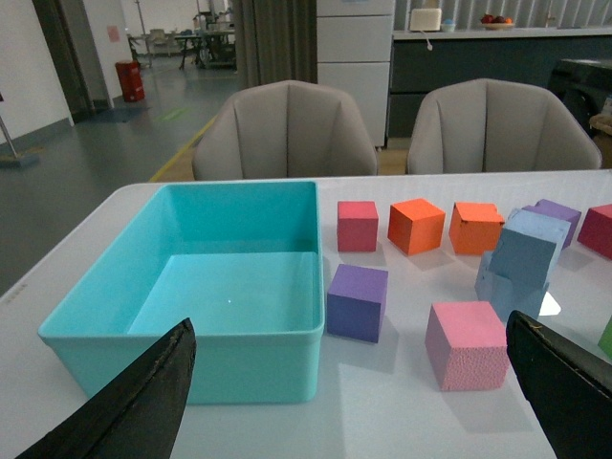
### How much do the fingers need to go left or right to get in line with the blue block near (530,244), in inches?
8.9 inches right, roughly.

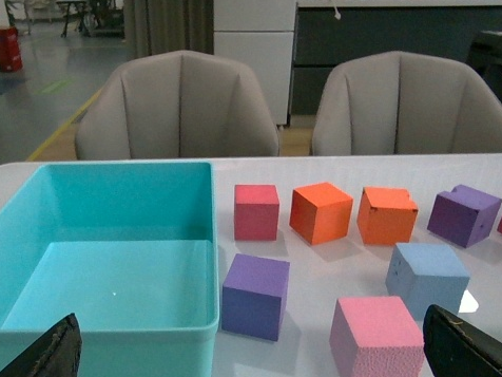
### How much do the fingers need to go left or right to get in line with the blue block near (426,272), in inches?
8.5 inches right, roughly.

